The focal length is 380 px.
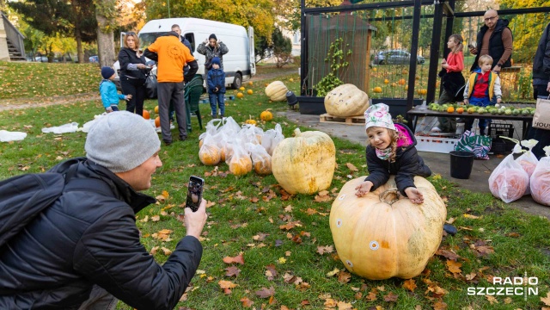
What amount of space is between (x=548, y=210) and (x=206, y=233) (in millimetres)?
3831

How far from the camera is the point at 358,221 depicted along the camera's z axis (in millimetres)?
3029

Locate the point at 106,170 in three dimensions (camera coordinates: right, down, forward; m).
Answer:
(-0.78, 0.07, 1.75)

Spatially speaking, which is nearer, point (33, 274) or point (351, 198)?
point (33, 274)

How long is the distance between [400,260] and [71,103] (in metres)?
13.4

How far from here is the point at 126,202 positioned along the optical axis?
192 cm

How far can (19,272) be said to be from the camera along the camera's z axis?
1509 mm

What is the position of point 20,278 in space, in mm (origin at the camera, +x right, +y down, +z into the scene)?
(-1021, 494, 1512)

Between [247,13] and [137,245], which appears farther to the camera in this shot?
[247,13]

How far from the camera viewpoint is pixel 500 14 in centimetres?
816

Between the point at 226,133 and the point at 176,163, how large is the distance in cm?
101

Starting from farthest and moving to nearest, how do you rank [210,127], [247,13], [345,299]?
[247,13]
[210,127]
[345,299]

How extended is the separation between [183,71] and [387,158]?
5347mm

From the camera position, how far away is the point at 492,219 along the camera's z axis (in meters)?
4.09

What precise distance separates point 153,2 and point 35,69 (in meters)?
7.41

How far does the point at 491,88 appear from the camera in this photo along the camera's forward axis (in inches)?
265

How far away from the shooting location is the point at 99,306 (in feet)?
6.88

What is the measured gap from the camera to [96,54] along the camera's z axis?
54.4 meters

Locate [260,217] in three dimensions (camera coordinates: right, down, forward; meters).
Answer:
(-0.17, 0.73, 4.43)

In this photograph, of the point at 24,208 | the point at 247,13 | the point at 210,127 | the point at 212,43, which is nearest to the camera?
the point at 24,208

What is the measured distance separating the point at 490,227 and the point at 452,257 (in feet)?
2.76

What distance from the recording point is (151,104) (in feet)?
41.1
